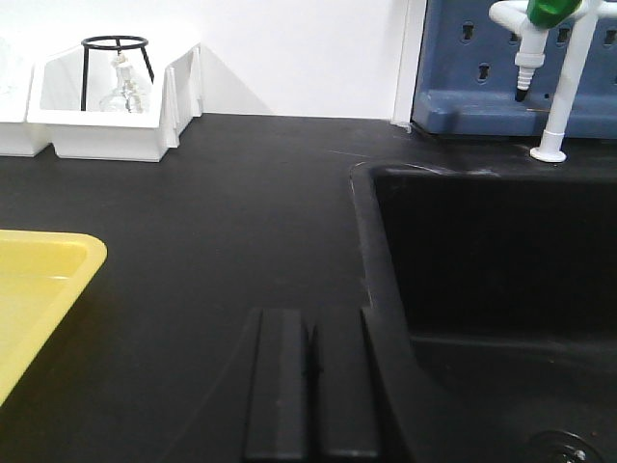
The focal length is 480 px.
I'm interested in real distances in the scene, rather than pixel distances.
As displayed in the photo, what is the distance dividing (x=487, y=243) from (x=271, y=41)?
43.5 centimetres

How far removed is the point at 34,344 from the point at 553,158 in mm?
619

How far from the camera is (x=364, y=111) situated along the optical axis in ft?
2.573

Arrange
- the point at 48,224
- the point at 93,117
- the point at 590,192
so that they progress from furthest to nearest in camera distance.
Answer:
the point at 590,192, the point at 93,117, the point at 48,224

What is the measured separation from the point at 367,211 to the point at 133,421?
1.014ft

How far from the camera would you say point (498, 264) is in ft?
2.146

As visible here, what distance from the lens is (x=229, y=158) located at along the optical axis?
62.4 centimetres

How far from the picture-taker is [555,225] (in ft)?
2.049

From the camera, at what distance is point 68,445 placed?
264mm

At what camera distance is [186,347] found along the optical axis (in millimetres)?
329

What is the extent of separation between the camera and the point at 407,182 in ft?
1.970

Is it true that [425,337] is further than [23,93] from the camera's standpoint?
Yes

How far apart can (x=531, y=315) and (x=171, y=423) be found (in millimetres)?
576

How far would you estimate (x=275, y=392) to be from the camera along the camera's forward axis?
84mm

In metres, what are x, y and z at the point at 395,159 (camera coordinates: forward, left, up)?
(0.635, -0.118, 0.074)

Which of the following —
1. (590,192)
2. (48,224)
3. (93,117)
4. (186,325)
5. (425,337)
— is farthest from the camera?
(425,337)

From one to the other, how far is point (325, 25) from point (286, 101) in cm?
13.1

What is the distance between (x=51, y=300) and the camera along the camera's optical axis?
367mm

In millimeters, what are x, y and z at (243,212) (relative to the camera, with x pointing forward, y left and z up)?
(501, 67, 3)

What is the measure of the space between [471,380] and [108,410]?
49.2 cm

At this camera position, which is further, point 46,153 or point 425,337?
point 425,337

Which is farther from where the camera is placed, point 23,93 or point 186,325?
point 23,93

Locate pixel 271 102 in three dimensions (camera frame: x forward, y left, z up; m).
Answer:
(0.783, 0.058, 0.185)
